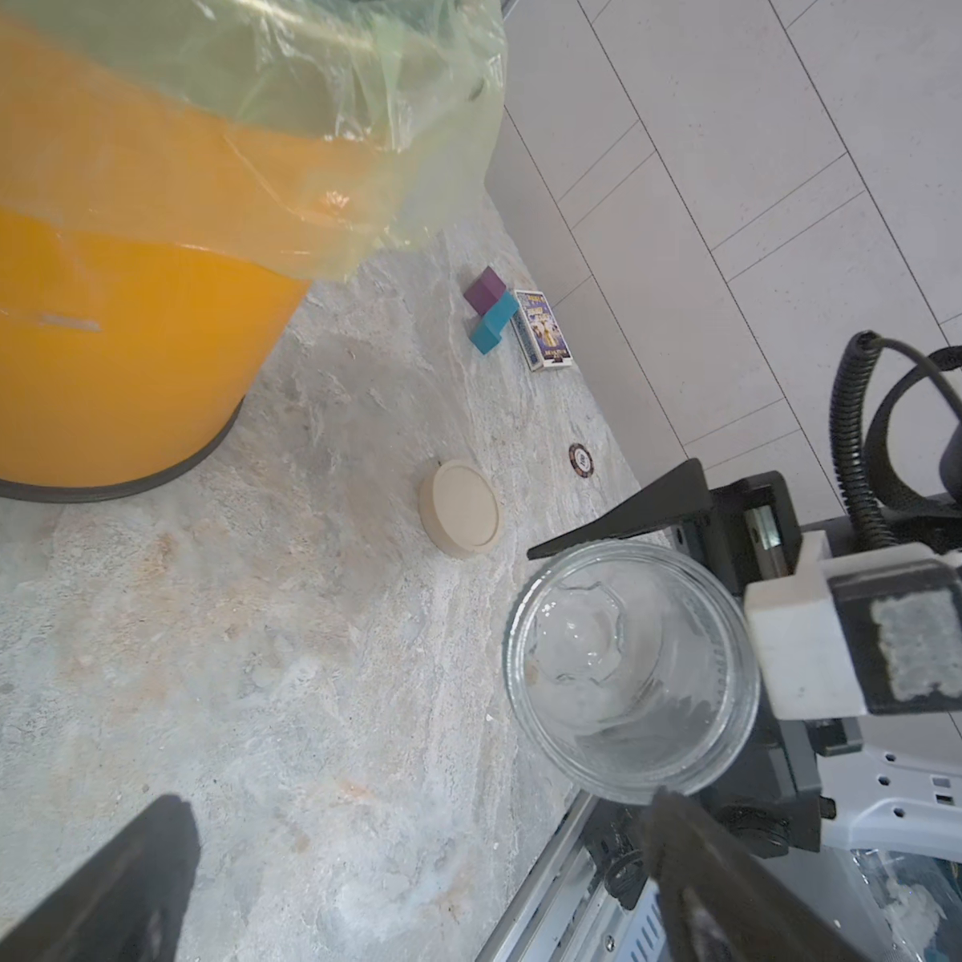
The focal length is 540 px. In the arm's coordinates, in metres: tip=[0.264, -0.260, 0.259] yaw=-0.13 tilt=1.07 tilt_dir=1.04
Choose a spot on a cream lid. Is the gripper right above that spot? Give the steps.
Cream lid: pixel (458, 519)
Going straight down, the gripper lands at: (141, 802)
Offset right in the image ≈ 0.197 m
Offset up in the image ≈ 0.194 m
Image right, in the arm's axes = (cos(yaw), sin(yaw)) = (cos(-0.13), sin(-0.13)) = (0.992, -0.130)
Image up, in the arm's axes = (-sin(yaw), cos(yaw)) = (0.130, 0.992)
Move = offset right × image right + offset up × image up = 0.197 × (0.992, -0.130) + 0.194 × (0.130, 0.992) = (0.221, 0.167) m
Target = tip + move = (0.264, -0.260) + (0.221, 0.167) = (0.485, -0.093) m
Length of the move = √(0.221² + 0.167²) = 0.277 m
Lined up (within 0.02 m)? 0.277 ≥ 0.02, so no
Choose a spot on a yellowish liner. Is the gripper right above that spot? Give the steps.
Yellowish liner: pixel (261, 99)
Going straight down, the gripper lands at: (141, 802)
Offset right in the image ≈ -0.052 m (measured in the arm's xy plane; from this camera angle, the point appears right of the landing spot)
Offset up in the image ≈ 0.137 m
Image right, in the arm's axes = (cos(yaw), sin(yaw)) = (cos(-0.13), sin(-0.13)) = (0.992, -0.130)
Image up, in the arm's axes = (-sin(yaw), cos(yaw)) = (0.130, 0.992)
Move = offset right × image right + offset up × image up = -0.052 × (0.992, -0.130) + 0.137 × (0.130, 0.992) = (-0.034, 0.143) m
Target = tip + move = (0.264, -0.260) + (-0.034, 0.143) = (0.230, -0.117) m
Length of the move = √((-0.034)² + 0.143²) = 0.147 m
Lined up (within 0.02 m)? 0.147 ≥ 0.02, so no
